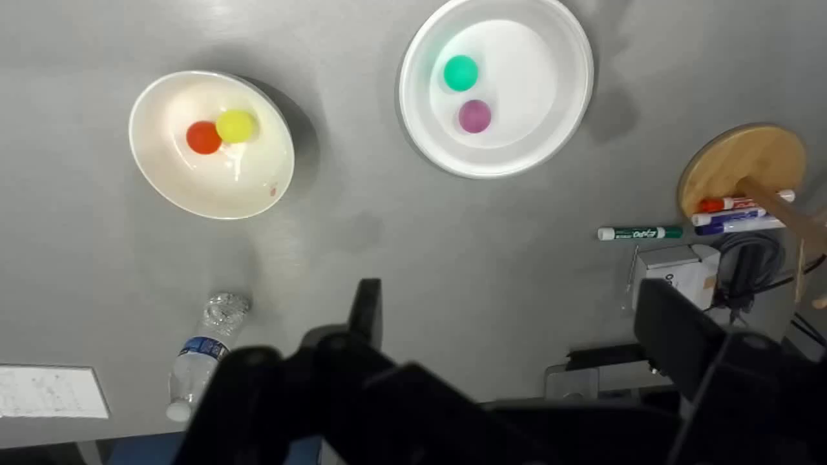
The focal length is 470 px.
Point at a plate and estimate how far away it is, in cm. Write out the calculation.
Location: (526, 97)
Endpoints: (397, 89), (592, 89)
Apparent span = 592 − 397 = 195 px
True span ≈ 22.7 cm
Distance from the camera = focal length × true span / apparent span = 470 × 22.7 / 195 = 54.7 cm
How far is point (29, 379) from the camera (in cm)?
81.5
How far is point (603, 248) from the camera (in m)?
0.712
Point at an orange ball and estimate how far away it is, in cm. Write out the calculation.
Location: (203, 137)
Endpoints: (197, 122), (208, 153)
Apparent span = √((208 − 197)² + (153 − 122)²) = 33 px
True span ≈ 3.7 cm
Distance from the camera = focal length × true span / apparent span = 470 × 3.7 / 33 = 52.7 cm
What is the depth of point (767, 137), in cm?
60.7
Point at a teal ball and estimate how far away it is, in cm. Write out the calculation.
Location: (460, 72)
Endpoints: (460, 55), (460, 92)
Apparent span = 92 − 55 = 37 px
True span ≈ 3.9 cm
Distance from the camera = focal length × true span / apparent span = 470 × 3.9 / 37 = 49.5 cm
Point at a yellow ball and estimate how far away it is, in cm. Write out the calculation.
Location: (236, 126)
Endpoints: (216, 129), (257, 122)
Apparent span = √((257 − 216)² + (129 − 122)²) = 42 px
True span ≈ 4.5 cm
Distance from the camera = focal length × true span / apparent span = 470 × 4.5 / 42 = 50.4 cm
